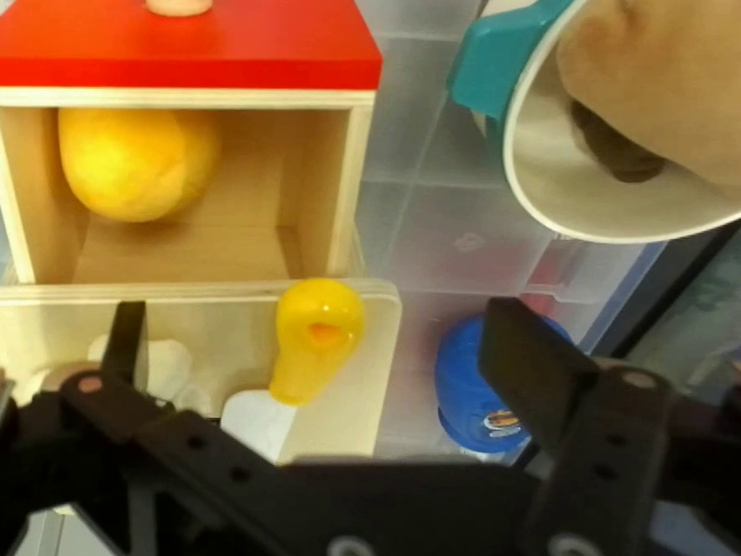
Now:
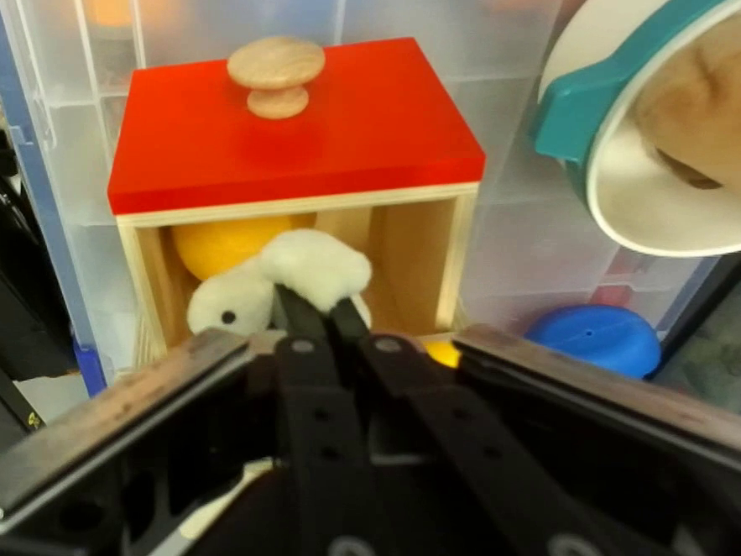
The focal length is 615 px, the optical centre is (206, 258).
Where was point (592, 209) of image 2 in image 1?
[508, 173]
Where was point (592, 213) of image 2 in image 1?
[508, 178]
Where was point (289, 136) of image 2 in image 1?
[184, 32]
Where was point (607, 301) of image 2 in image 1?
[531, 309]
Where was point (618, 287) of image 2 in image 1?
[542, 296]
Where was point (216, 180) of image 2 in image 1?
[88, 57]
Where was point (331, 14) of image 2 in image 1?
out of view
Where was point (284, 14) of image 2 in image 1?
out of view
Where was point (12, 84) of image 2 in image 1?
out of view
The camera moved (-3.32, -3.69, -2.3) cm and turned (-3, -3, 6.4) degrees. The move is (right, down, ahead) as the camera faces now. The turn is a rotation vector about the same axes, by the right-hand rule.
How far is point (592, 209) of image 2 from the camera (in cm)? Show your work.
In image 1: (508, 173)
Lens distortion: small
Without the rotation = (508, 173) rotated by (3, 3, -6.4) degrees = (539, 101)
Shift in y = 101 − 209 = -108 px
Pixels from centre = 101 − 258 = -157 px
Depth = (focal length × move down − pixels from centre × move ahead) ÷ shift = (615 × (-3.69) − (-157) × (-2.3)) ÷ (-108) = (-2269.35 − 361.1) ÷ (-108) = -2630.45 ÷ (-108) = 24.4 cm
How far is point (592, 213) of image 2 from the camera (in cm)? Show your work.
In image 1: (508, 178)
Lens distortion: small
Without the rotation = (508, 178) rotated by (3, 3, -6.4) degrees = (539, 106)
Shift in y = 106 − 213 = -107 px
Pixels from centre = 106 − 258 = -152 px
Depth = (focal length × move down − pixels from centre × move ahead) ÷ shift = (615 × (-3.69) − (-152) × (-2.3)) ÷ (-107) = (-2269.35 − 349.6) ÷ (-107) = -2618.95 ÷ (-107) = 24.5 cm
